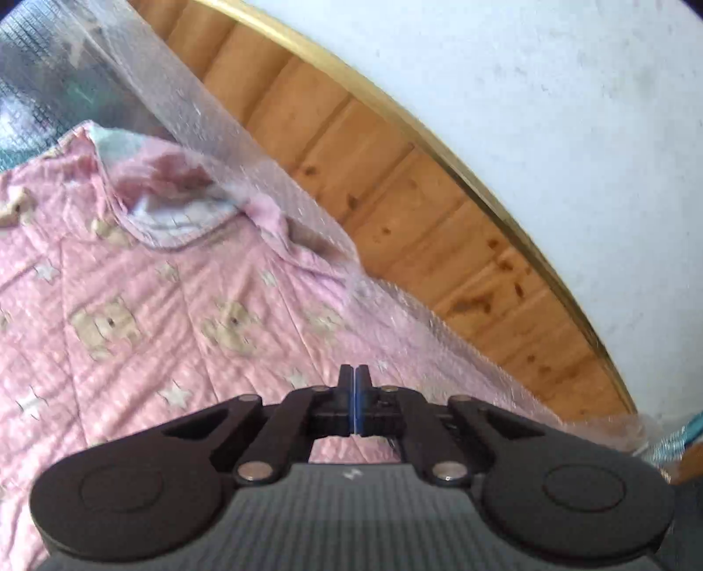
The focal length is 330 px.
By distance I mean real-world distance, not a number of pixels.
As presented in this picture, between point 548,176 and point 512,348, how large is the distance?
305 millimetres

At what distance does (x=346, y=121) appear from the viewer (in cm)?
33.6

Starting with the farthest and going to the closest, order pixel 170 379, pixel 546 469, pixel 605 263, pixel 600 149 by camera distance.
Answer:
pixel 605 263 → pixel 600 149 → pixel 170 379 → pixel 546 469

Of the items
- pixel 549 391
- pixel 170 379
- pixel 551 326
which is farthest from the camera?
pixel 549 391

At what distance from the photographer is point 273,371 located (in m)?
0.30

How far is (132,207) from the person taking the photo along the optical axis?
27.1 centimetres

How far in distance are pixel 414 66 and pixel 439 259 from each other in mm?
255

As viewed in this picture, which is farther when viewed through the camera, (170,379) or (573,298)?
(573,298)

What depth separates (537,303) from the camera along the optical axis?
17.86 inches

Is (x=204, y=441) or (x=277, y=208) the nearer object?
(x=204, y=441)

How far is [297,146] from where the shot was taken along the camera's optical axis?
36.2 centimetres

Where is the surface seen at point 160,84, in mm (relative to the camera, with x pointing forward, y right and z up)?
(250, -211, 230)

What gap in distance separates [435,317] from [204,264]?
32.5 centimetres

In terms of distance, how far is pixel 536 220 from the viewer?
381 mm

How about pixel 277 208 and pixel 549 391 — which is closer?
pixel 277 208

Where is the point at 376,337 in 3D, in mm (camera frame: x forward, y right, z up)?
(428, 29, -55)

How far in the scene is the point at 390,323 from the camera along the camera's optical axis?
0.45 metres

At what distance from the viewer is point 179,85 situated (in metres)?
0.27

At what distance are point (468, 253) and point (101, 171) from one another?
0.46m

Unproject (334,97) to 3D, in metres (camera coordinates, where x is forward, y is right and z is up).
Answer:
(0.318, -0.024, 0.225)

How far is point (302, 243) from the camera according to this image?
0.41 meters

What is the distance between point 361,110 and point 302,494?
369mm

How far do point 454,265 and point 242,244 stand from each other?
28.2 centimetres
